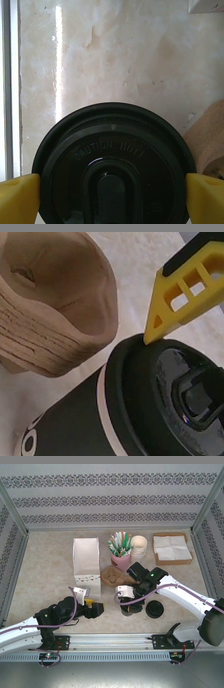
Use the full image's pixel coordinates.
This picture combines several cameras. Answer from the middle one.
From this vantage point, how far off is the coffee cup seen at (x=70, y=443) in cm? 21.5 cm
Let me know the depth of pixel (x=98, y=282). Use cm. 29.1 cm
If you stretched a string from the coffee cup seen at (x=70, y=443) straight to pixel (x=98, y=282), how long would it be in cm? 12.2 cm
